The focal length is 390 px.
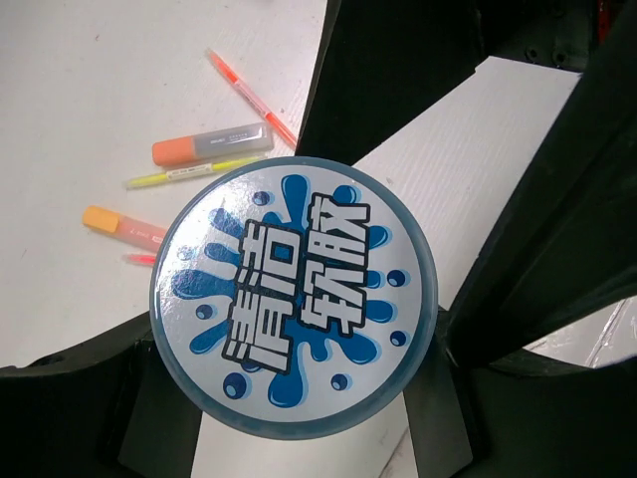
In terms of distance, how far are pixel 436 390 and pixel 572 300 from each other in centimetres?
4.0

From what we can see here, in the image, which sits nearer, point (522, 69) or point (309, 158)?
point (309, 158)

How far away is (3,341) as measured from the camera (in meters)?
0.407

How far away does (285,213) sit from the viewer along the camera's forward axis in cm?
9.1

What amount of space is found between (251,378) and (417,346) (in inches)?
1.36

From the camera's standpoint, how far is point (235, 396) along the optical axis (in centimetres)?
7.7

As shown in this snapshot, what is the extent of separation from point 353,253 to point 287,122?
30.7 centimetres

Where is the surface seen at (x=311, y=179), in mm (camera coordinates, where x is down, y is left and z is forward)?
(-16, 2, 94)

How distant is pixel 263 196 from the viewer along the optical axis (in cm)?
9.2

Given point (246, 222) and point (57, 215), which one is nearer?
point (246, 222)

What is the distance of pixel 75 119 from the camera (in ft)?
1.358

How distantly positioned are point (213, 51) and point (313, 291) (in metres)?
0.383

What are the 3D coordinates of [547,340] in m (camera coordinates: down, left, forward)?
(0.077, -0.183, 0.312)

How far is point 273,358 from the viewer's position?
0.261 ft

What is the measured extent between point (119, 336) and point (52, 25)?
1.646ft

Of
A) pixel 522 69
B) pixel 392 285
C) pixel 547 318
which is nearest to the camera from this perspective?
pixel 547 318

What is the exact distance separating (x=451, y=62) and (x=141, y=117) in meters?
0.362

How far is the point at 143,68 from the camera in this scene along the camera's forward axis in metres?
0.403

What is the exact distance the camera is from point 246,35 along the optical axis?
38.4 centimetres

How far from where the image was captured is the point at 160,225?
38.3 centimetres

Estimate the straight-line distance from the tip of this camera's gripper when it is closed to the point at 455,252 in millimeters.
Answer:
218

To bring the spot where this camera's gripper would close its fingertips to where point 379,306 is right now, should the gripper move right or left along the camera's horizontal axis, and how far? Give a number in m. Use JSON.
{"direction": "right", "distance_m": 0.018}

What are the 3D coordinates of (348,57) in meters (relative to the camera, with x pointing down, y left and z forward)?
(-0.055, -0.008, 0.114)

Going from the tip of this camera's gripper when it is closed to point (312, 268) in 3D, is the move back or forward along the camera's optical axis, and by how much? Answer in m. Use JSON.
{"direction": "back", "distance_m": 0.063}

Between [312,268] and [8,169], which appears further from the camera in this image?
[8,169]

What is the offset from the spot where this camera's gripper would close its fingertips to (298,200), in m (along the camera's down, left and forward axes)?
(-0.027, 0.000, -0.058)

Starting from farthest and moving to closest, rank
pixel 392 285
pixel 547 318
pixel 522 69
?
pixel 522 69, pixel 392 285, pixel 547 318
